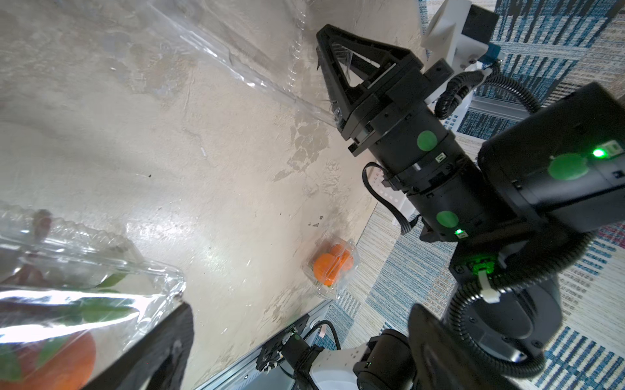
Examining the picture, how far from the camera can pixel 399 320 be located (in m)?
0.72

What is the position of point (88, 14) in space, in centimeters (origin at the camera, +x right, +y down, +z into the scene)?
(-11.5, -8.8, 11.7)

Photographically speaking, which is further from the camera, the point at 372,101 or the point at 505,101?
the point at 505,101

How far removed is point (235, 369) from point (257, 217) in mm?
355

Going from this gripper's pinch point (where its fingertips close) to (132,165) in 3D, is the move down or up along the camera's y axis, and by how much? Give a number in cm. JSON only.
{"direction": "up", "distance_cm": 6.7}

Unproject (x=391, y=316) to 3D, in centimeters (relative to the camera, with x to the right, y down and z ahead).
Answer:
(30.1, 40.6, 74.1)

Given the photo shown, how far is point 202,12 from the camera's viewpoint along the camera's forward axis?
0.15 m

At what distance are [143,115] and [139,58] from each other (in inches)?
1.34

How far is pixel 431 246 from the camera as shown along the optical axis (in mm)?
690

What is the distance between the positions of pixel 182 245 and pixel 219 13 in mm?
200

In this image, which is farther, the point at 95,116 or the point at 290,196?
the point at 290,196

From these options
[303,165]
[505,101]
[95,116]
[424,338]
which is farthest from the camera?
[505,101]

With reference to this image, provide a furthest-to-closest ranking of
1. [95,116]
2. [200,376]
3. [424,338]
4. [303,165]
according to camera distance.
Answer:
[200,376]
[303,165]
[95,116]
[424,338]

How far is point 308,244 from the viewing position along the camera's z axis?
459mm

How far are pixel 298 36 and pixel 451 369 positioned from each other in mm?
258

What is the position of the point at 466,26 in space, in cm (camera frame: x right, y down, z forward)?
(14.3, -13.3, 18.9)

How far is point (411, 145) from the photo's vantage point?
182mm

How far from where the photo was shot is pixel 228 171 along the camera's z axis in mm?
231

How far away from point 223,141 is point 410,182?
0.579 feet

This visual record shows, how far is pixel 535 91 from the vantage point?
509 millimetres

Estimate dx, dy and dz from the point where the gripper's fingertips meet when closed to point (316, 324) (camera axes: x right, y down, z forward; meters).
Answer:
(0.046, 0.376, 0.641)

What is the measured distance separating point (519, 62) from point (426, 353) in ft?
2.08

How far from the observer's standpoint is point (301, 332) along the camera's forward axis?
661 mm

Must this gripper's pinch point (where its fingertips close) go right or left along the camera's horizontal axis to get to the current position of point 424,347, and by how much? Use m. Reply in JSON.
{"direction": "right", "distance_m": 0.046}

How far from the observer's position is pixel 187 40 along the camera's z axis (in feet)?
0.51

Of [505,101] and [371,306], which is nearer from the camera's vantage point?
[505,101]

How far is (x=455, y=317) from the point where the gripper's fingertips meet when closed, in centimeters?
15.9
